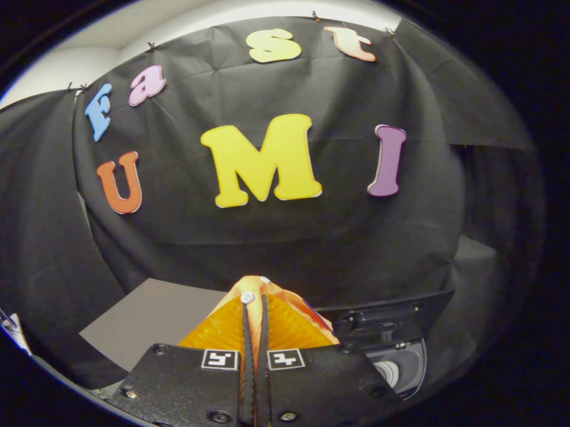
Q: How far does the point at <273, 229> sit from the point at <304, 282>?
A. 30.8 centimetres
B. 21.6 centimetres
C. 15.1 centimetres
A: A
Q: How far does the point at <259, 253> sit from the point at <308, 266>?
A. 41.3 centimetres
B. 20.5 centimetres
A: B
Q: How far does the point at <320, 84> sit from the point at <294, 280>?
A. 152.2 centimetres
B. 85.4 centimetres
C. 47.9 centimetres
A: B
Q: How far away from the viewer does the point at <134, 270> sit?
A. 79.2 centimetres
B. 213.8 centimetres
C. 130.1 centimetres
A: A
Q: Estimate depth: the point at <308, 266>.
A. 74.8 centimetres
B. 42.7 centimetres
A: A
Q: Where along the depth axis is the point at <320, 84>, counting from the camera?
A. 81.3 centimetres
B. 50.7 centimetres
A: B
